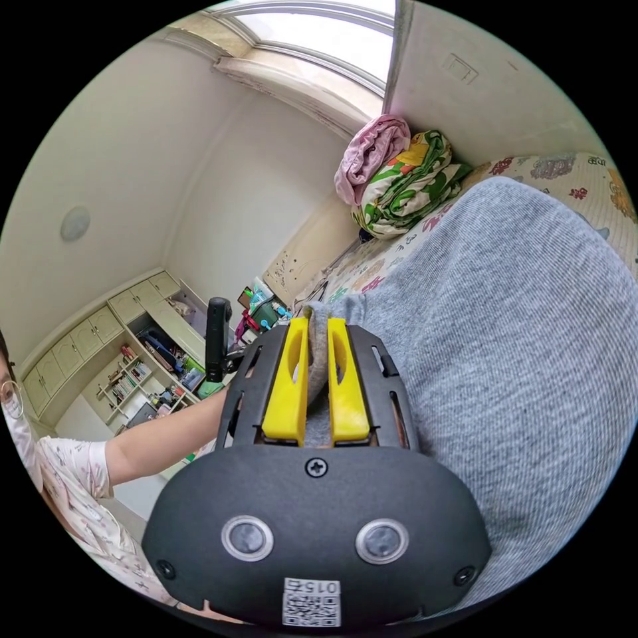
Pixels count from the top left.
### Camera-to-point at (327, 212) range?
2.3 metres

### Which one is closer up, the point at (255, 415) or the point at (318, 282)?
The point at (255, 415)

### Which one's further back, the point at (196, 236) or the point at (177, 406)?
The point at (196, 236)

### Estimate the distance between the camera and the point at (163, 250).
3.0 metres

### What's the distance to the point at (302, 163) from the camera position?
2.0 metres

